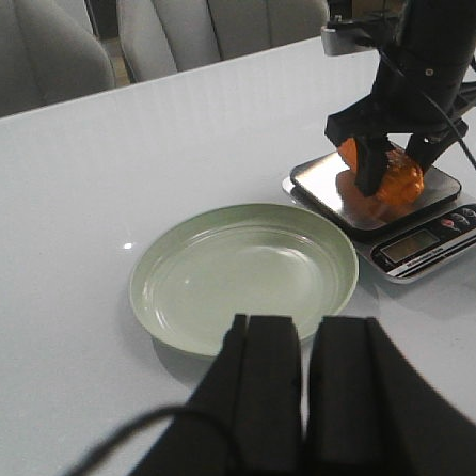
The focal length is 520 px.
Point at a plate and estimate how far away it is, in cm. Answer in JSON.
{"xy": [241, 258], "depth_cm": 49.8}
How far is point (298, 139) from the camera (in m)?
0.702
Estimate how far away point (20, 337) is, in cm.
44.4
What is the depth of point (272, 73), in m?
0.894
